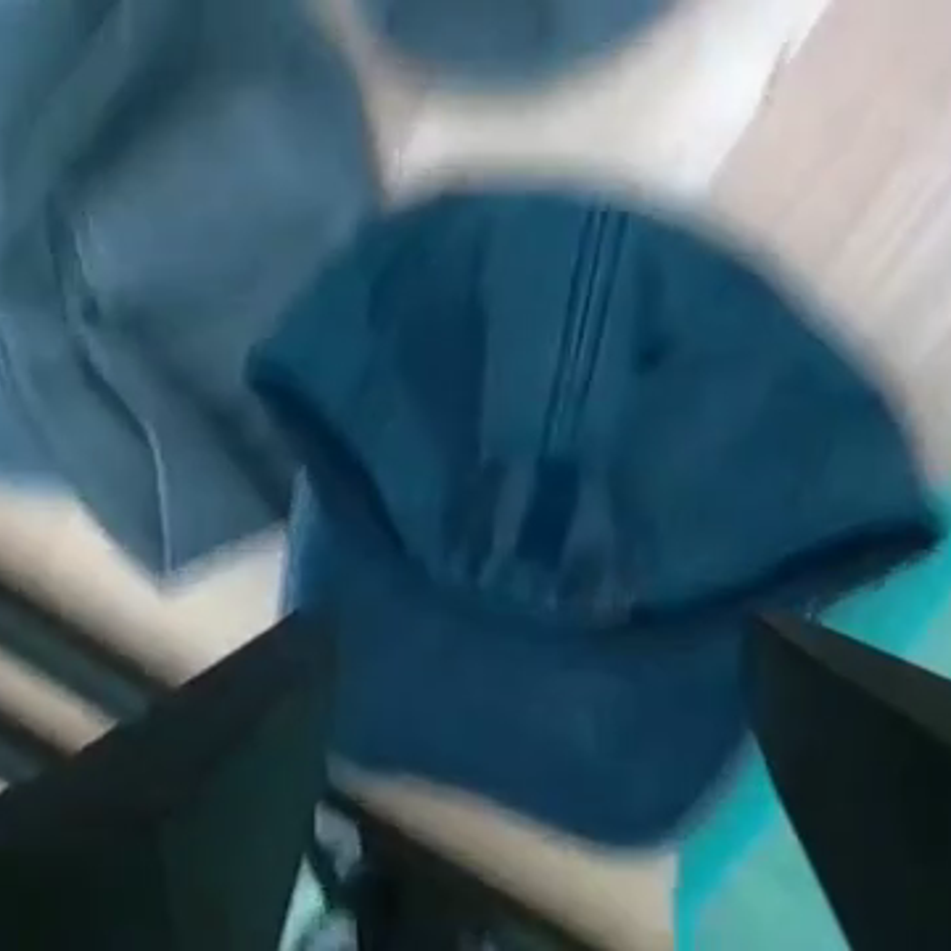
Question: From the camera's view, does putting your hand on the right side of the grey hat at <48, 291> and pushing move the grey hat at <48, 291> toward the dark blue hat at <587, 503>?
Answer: no

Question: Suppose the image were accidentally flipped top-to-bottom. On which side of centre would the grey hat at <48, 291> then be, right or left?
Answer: left

